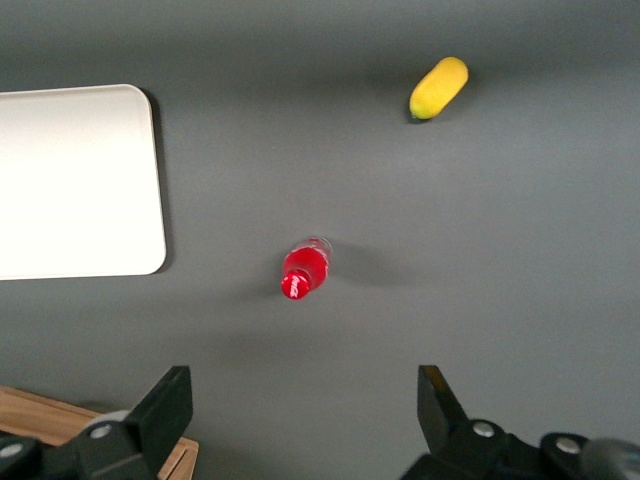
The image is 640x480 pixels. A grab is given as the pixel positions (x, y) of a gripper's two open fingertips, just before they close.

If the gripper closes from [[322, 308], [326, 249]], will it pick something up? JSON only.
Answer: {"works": false, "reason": "slips"}

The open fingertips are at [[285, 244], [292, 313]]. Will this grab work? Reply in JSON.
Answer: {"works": true}

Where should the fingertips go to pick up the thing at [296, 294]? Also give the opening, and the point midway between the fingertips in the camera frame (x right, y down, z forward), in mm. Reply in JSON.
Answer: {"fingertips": [[288, 251], [322, 294]], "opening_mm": 57, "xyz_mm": [-20, 34, 400]}

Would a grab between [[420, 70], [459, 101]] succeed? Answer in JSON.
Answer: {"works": true}

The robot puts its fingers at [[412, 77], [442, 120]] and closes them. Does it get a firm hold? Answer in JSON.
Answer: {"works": true}

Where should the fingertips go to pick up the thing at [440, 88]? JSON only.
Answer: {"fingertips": [[417, 74], [453, 108]]}

